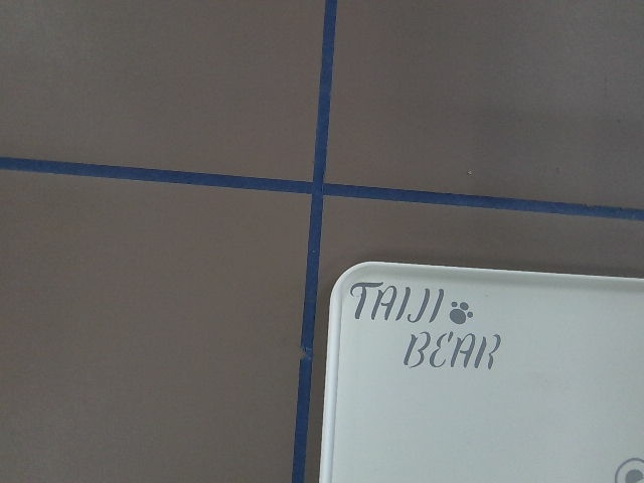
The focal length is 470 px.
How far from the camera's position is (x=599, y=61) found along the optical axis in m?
0.410

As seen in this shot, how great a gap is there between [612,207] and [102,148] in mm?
433

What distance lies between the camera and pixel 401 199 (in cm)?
39.3

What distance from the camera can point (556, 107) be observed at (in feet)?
1.331

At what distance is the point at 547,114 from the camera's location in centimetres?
40.5

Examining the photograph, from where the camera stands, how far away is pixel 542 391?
395 millimetres

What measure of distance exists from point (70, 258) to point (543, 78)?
42.3cm

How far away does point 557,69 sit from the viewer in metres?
0.407

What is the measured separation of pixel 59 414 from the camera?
0.367 m

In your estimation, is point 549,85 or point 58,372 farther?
point 549,85

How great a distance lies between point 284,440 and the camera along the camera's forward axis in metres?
0.379

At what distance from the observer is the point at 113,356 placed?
0.371 meters

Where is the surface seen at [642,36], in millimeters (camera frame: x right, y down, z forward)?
(285, -185, 414)

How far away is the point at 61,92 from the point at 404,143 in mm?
281

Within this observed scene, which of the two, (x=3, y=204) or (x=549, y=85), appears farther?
(x=549, y=85)

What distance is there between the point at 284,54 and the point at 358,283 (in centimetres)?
20.0

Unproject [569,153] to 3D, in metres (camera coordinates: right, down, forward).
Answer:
(0.214, -0.079, 0.405)

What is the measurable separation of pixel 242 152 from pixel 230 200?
4.1 cm

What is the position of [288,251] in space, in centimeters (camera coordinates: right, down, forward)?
(-2.8, 0.6, 38.4)

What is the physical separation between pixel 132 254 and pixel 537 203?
34.1cm
